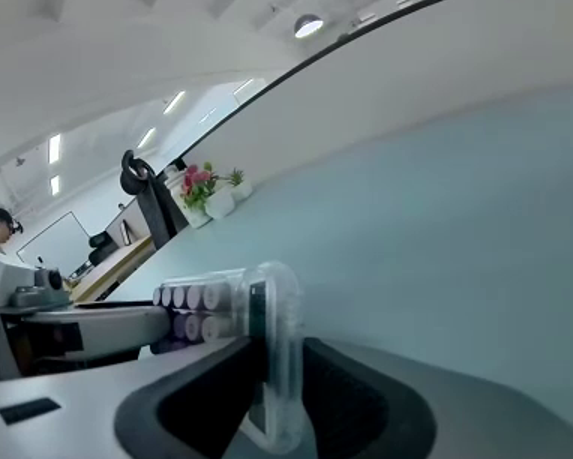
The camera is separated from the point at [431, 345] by 4.2 inches.
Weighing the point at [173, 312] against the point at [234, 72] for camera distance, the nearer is the point at [173, 312].
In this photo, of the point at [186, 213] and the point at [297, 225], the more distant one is the point at [186, 213].
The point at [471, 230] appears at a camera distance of 6.2 inches.
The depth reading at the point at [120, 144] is 160.6 inches.
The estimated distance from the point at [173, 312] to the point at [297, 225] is 8.5 inches.
